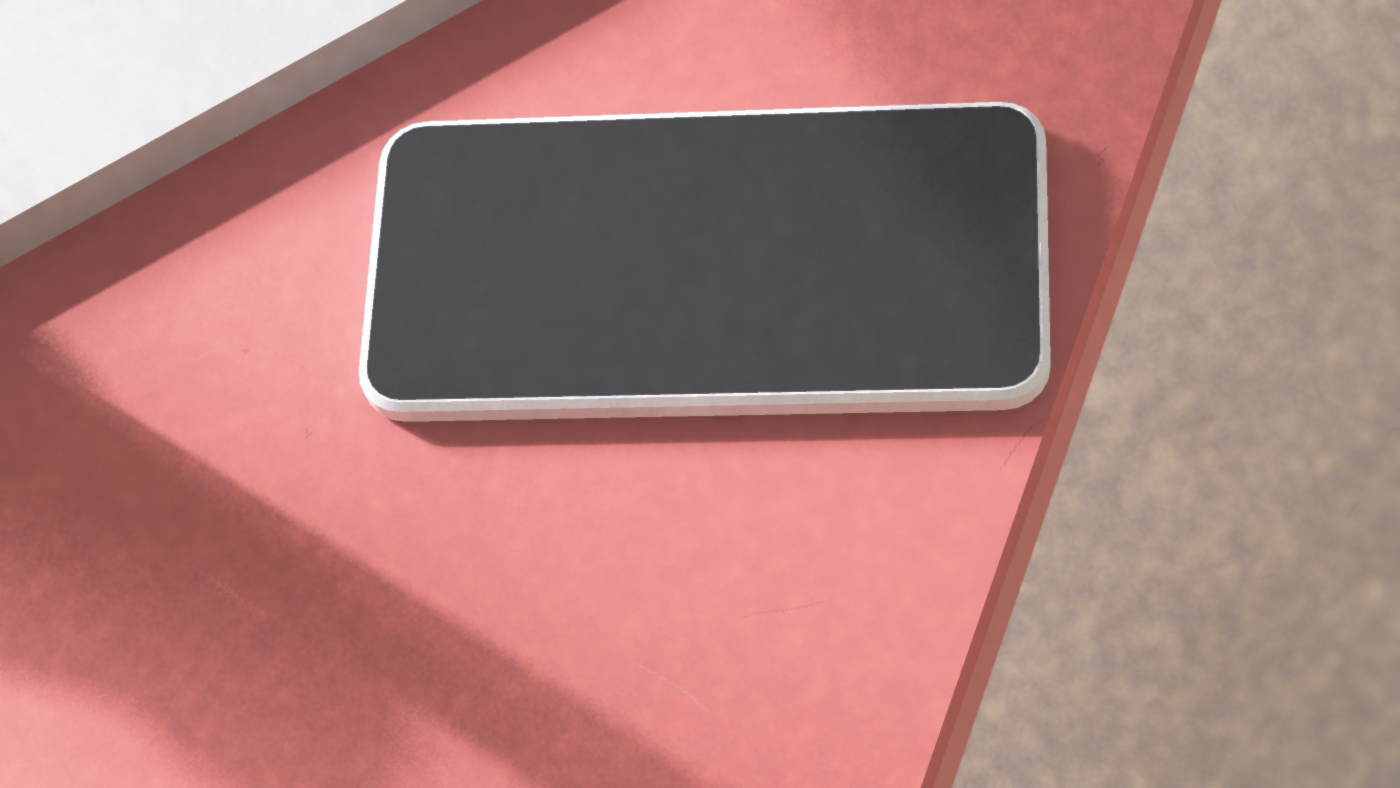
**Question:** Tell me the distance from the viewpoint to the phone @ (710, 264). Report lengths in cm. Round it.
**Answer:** 55 cm

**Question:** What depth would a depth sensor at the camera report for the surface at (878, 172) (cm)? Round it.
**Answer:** 55 cm

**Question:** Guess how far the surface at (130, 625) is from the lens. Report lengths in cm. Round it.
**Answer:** 54 cm

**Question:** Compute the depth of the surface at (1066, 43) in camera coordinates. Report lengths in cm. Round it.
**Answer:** 57 cm

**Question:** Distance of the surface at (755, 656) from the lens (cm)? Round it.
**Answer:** 52 cm

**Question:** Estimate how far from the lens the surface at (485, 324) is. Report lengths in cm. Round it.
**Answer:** 55 cm

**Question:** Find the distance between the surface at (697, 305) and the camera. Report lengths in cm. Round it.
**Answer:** 54 cm

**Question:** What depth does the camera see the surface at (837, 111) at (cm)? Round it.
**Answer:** 56 cm

